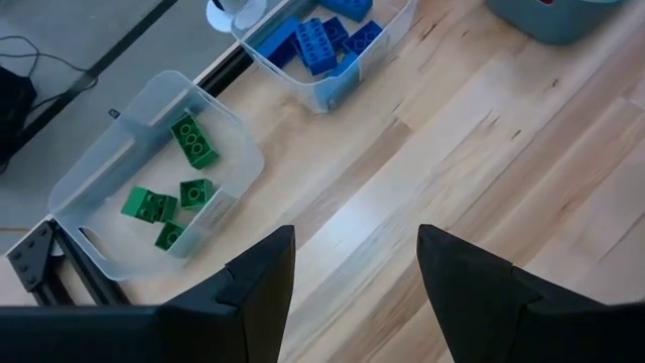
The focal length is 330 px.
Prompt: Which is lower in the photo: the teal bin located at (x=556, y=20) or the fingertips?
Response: The fingertips are lower in the photo.

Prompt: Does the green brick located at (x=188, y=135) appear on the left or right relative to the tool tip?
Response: For the green brick located at (x=188, y=135), it's left.

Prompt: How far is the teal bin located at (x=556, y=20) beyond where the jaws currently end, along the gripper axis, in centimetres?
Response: The teal bin located at (x=556, y=20) is 28.0cm ahead.

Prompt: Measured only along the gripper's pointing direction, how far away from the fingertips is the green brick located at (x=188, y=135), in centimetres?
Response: I'd say 29.6cm.

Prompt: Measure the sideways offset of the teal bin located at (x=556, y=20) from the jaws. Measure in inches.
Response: 9.1in right or so.

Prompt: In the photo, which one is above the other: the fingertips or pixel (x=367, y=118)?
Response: Pixel (x=367, y=118) appears above the fingertips in the photo.

